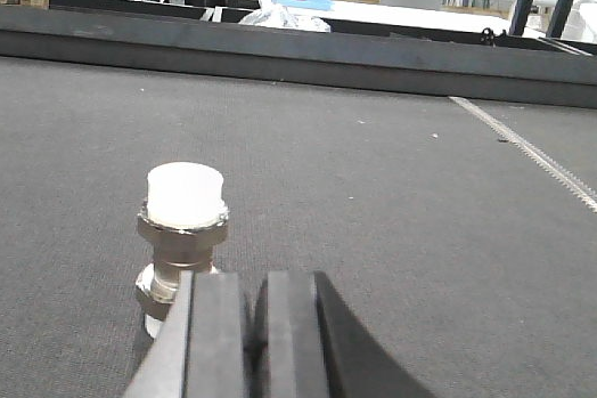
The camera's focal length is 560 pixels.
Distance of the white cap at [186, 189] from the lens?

Estimated at 31.0 centimeters.

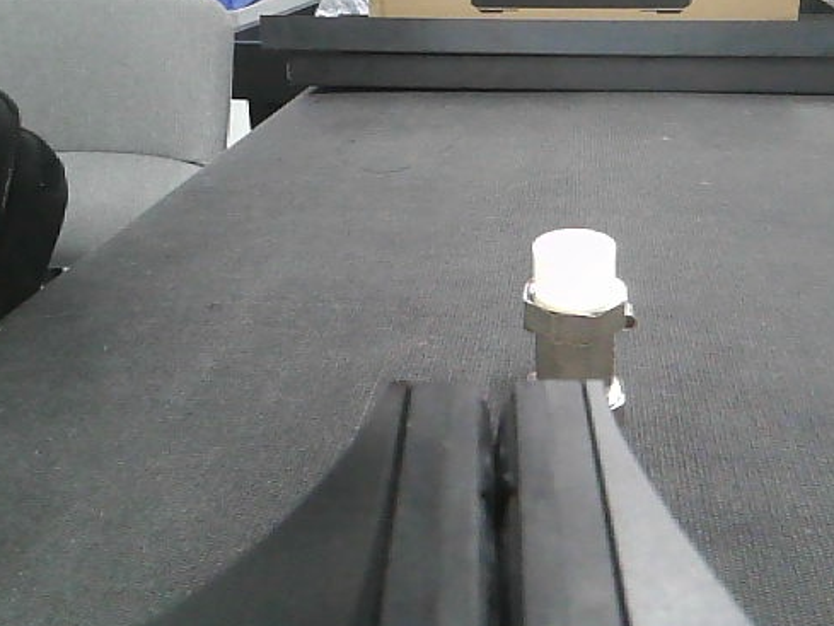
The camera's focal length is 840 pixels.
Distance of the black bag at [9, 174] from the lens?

Estimated at 46.3 centimeters.

